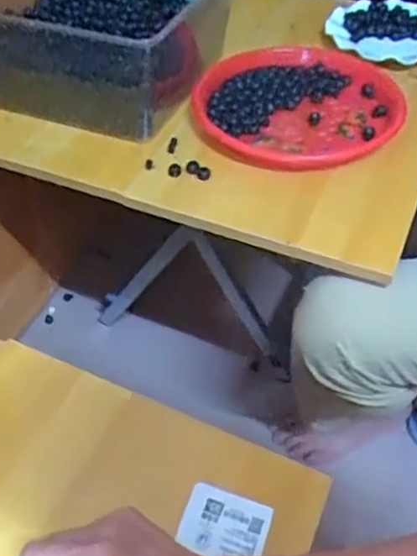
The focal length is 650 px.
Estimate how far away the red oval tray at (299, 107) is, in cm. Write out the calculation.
Opposite edges: (191, 113), (406, 101)
Physical size ≈ 26.3 cm
Size in the image = √((406 - 191)² + (113 - 101)²) = 215 px
Depth = focal length · physical size / size in the image = 650 · 26.3 / 215 = 79.5 cm
